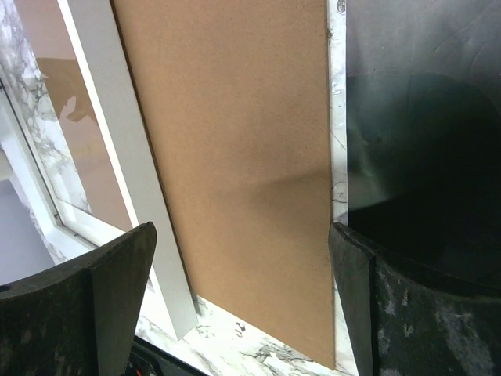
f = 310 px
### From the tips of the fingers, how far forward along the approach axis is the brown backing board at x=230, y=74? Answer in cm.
6.0

